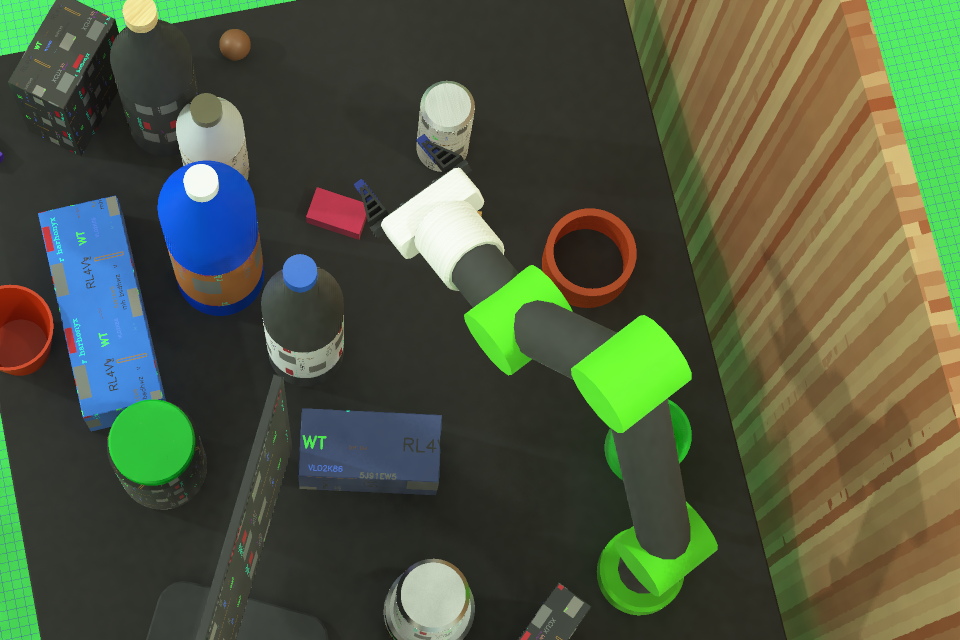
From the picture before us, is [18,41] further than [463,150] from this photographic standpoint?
Yes

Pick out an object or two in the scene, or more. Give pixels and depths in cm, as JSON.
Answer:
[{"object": "can", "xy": [446, 119], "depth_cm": 213.8}]

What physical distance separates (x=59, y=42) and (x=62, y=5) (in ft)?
0.125

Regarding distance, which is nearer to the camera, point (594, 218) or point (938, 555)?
point (938, 555)

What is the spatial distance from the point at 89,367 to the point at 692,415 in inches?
23.59

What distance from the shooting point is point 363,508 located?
2.177m

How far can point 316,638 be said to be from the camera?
7.000ft

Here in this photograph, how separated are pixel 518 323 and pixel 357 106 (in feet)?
1.852

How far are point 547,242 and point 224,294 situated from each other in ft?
1.070

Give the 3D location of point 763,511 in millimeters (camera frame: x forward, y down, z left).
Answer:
(2326, 202, -299)

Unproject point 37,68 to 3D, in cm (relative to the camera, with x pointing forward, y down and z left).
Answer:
(211.4, -24.1, 42.4)

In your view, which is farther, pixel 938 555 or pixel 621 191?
pixel 621 191

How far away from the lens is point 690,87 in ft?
7.420

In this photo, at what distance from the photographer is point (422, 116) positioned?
2143mm

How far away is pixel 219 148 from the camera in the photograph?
2110 millimetres

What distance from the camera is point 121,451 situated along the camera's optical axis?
6.685ft

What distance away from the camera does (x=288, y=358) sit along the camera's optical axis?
209.3 centimetres

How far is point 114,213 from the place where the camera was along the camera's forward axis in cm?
216.4
